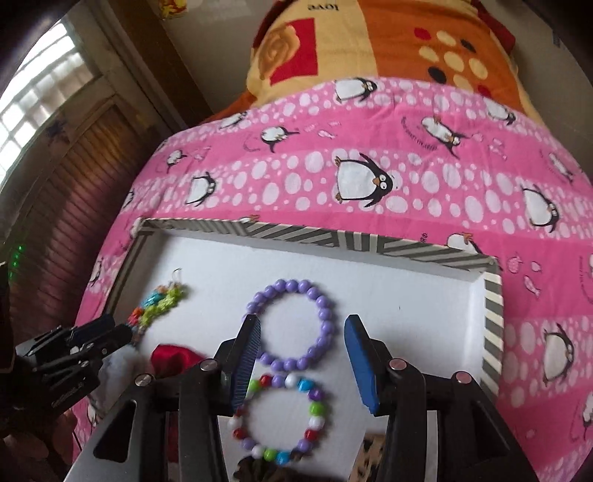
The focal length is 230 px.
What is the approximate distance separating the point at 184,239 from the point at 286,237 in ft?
0.433

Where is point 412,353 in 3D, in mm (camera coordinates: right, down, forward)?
(74, 58, 127)

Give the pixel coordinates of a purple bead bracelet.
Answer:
(296, 326)

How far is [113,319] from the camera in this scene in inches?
6.92

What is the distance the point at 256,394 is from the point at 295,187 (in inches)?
7.07

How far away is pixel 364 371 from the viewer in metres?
0.080

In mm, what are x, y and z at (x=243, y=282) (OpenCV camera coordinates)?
(-45, 16, 184)

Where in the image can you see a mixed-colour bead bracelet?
(281, 419)

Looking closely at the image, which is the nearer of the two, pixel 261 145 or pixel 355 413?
pixel 355 413

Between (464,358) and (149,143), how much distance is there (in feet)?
2.367

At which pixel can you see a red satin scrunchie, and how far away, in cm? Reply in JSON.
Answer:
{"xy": [174, 362], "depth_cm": 15.0}

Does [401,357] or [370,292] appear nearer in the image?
[401,357]

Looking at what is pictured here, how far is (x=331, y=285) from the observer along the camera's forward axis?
0.532ft

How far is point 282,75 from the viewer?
0.863 feet

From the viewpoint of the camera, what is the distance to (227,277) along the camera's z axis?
0.190 m

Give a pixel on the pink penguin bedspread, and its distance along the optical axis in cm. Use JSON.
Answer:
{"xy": [407, 167], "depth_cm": 17.8}

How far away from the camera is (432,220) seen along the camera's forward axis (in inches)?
6.47

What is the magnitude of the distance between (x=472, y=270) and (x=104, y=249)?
0.464 meters

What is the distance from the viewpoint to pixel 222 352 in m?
0.087

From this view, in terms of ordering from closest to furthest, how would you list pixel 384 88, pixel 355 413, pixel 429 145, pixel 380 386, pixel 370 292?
pixel 380 386 → pixel 355 413 → pixel 370 292 → pixel 429 145 → pixel 384 88

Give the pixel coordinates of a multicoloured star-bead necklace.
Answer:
(162, 300)

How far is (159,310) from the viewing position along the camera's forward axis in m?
0.191
